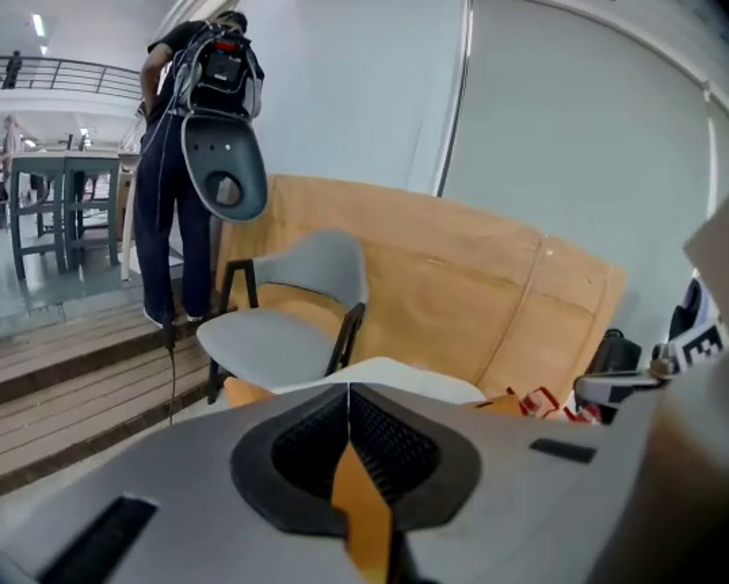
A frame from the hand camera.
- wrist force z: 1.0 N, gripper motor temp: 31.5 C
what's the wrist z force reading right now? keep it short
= 1.0 N
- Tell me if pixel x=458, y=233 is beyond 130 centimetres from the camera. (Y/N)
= N.
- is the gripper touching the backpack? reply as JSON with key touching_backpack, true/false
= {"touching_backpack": false}
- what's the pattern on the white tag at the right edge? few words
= blocky black and white squares
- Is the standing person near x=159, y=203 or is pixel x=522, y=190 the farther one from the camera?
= pixel x=522, y=190
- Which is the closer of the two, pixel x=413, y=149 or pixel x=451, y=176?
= pixel x=413, y=149
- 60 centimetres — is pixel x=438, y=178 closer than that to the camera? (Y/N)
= N.
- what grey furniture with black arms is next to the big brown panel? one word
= chair
